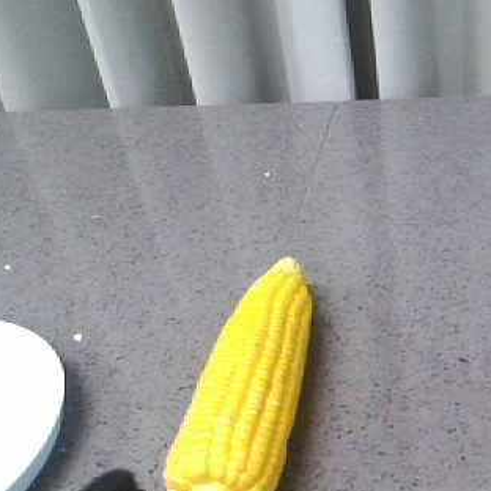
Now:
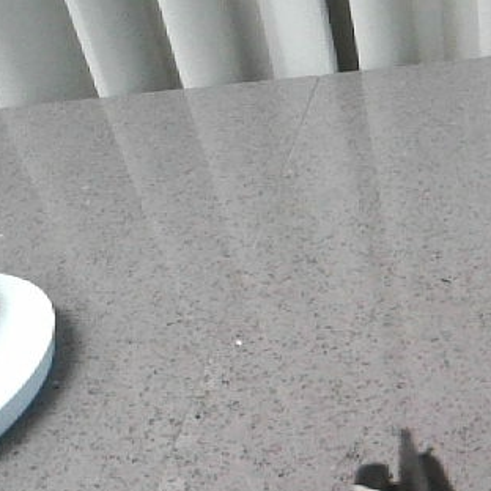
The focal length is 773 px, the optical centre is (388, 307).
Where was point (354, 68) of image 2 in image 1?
[374, 96]
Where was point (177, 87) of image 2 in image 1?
[190, 103]
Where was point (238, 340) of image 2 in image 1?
hidden
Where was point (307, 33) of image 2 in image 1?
[327, 59]
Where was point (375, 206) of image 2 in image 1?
[392, 265]
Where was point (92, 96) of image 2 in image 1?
[103, 107]
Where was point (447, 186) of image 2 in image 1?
[466, 247]
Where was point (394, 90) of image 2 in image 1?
[413, 126]
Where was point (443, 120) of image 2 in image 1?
[462, 166]
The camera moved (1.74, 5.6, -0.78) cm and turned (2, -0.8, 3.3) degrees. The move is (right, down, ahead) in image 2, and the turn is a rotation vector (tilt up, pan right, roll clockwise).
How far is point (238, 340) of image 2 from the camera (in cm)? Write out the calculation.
In image 1: hidden, so can't triangulate
Depth ≈ 41.0 cm
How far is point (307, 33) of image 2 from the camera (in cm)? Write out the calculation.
In image 1: (327, 59)
Lens distortion: small
Without the rotation = (327, 59) rotated by (-2, 0.8, -3.3) degrees = (325, 92)
Disparity in y = 92 - 33 = 59 px
Pixels from centre = 92 - 307 = -215 px
Depth = (focal length * move down - pixels from centre * move ahead) / disparity = (773 * 5.6 - (-215) * (-0.78)) / 59 = (4328.8 - 167.7) / 59 = 4161.1 / 59 = 70.5 cm
